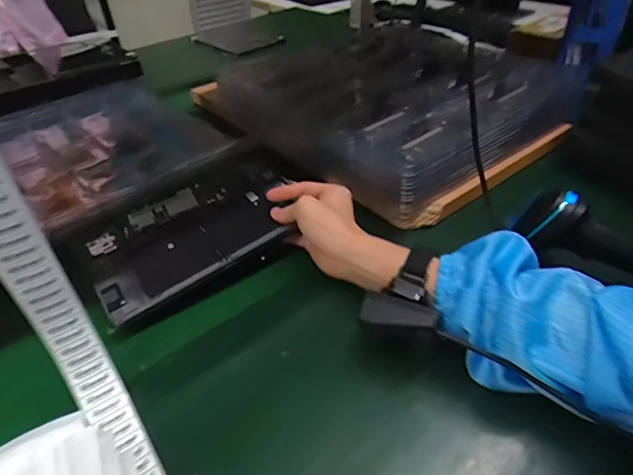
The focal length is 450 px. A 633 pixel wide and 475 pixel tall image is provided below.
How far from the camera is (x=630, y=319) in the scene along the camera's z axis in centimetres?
32.4

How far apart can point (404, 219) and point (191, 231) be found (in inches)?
10.05

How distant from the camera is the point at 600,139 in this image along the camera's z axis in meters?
0.606

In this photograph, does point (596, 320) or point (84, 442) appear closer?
point (84, 442)

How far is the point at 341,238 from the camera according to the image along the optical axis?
43.7 cm

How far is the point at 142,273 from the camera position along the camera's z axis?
1.582 feet

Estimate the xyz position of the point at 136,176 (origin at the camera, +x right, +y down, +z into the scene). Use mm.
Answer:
(-250, -84, 620)

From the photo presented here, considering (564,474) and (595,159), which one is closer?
(564,474)

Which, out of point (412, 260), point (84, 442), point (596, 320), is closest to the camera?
point (84, 442)

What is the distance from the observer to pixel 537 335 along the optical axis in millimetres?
356

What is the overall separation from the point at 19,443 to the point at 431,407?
296 mm

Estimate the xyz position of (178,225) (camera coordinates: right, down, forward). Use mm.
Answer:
(-166, -15, 536)

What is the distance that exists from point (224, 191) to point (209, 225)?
0.199 ft

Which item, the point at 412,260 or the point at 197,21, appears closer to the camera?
the point at 412,260

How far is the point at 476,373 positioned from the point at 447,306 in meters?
0.062

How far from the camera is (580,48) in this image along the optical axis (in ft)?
2.581

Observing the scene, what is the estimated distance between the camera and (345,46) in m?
0.788

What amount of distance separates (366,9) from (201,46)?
0.446 m

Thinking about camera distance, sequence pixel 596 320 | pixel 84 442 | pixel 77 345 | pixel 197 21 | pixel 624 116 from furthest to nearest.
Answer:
pixel 197 21 > pixel 624 116 > pixel 77 345 > pixel 596 320 > pixel 84 442

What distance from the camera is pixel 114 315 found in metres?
0.443

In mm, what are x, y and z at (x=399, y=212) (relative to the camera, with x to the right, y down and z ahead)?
(99, -30, 533)

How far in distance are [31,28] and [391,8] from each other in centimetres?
97.8

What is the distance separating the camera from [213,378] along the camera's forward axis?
0.403 meters
